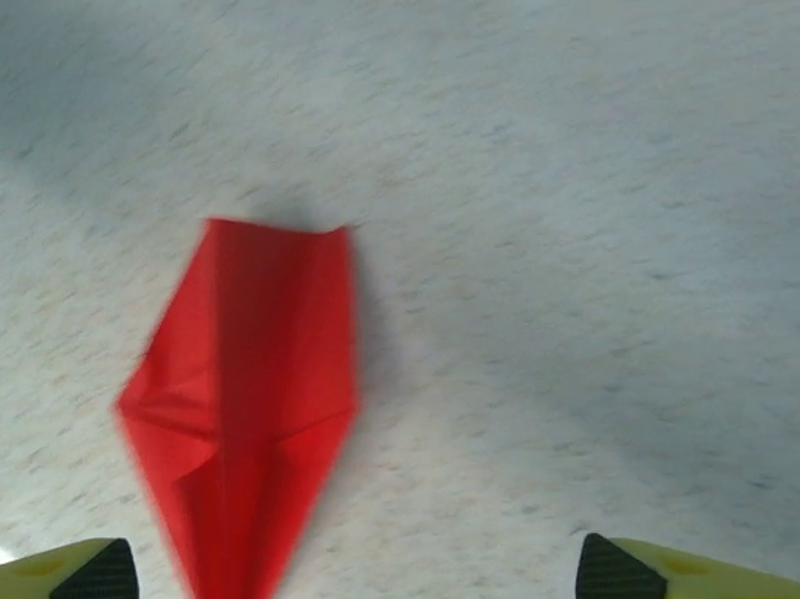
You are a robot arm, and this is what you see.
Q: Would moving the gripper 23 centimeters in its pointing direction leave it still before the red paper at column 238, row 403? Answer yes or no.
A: No.
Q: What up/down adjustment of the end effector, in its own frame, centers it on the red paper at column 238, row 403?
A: Down 5.6 centimeters.
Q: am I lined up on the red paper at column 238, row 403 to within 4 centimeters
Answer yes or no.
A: No.
